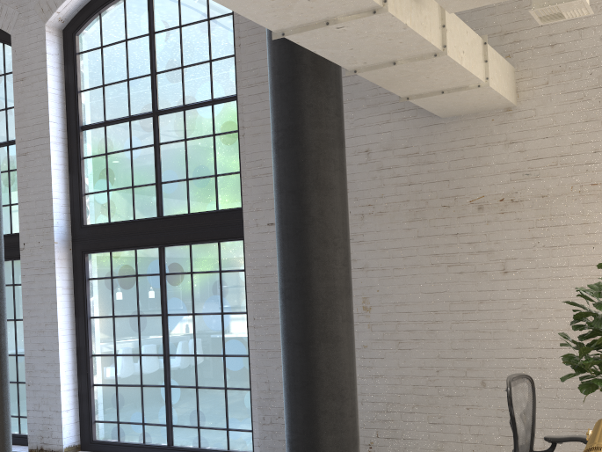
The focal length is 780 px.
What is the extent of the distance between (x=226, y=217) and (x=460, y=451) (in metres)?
3.14

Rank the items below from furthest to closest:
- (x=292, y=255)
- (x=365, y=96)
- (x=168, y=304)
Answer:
(x=168, y=304) → (x=365, y=96) → (x=292, y=255)

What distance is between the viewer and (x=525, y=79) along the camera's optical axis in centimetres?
610

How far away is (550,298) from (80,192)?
5.21 metres

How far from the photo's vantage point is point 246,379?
24.8ft

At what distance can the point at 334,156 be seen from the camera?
5.45m

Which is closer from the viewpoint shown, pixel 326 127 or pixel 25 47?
pixel 326 127

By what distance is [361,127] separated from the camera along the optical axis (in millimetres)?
6745

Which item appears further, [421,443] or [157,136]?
[157,136]

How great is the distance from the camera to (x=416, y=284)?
6.43 metres

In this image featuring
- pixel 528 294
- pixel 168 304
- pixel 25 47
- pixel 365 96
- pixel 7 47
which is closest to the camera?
pixel 528 294

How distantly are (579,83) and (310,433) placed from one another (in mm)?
3234

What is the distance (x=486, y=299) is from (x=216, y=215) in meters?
2.88

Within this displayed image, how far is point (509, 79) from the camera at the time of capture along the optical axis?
5.94 meters

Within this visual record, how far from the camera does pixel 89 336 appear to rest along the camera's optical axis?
853cm

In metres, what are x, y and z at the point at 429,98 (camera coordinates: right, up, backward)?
(0.92, 0.91, -5.71)

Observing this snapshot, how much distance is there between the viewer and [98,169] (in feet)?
28.3

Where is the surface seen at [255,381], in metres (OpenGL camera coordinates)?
(-0.42, -1.44, -7.13)

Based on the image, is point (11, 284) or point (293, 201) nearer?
point (293, 201)

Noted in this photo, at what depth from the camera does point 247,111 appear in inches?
288

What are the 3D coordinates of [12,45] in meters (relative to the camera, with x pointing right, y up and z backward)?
(-3.28, 2.05, -8.90)

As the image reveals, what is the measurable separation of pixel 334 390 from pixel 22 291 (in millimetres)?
4813

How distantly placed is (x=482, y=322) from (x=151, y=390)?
3.74m
